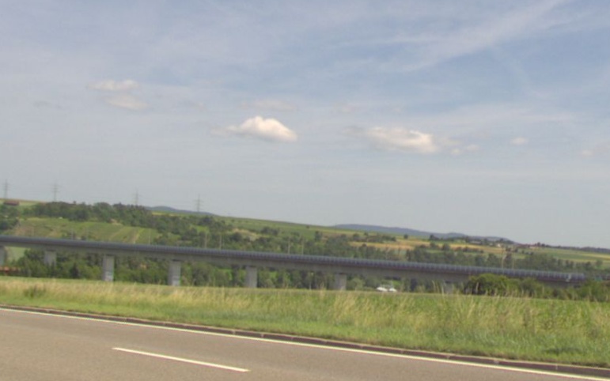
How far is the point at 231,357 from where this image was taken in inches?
511

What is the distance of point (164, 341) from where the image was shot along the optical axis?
1606cm

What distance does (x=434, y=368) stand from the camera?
11412 mm

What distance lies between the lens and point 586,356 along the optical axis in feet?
36.1

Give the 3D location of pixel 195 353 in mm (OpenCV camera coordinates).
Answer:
(-1880, 2777, 13845)

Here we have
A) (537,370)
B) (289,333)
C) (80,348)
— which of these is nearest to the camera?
(537,370)

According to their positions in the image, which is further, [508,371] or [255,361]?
[255,361]

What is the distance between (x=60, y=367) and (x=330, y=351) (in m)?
4.63

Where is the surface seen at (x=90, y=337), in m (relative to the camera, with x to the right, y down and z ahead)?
(-4.47, 3.04, 16.96)

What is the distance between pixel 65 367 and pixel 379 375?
4728 mm

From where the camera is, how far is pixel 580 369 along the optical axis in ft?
34.1

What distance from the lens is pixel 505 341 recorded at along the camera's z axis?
12.6 meters

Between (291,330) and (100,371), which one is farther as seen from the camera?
(291,330)

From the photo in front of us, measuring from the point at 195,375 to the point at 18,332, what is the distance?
9.14m

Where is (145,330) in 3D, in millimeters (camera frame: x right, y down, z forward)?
(-3730, 3257, 18959)

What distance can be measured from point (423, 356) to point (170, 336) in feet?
22.5

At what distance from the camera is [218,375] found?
35.6 feet

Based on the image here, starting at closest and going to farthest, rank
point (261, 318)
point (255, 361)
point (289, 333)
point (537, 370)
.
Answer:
point (537, 370) < point (255, 361) < point (289, 333) < point (261, 318)

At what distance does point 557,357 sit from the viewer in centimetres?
1117

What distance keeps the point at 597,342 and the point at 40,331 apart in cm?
1263

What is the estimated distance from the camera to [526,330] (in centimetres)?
1415

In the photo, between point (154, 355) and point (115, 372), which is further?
point (154, 355)

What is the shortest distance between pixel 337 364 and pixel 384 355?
5.00 feet
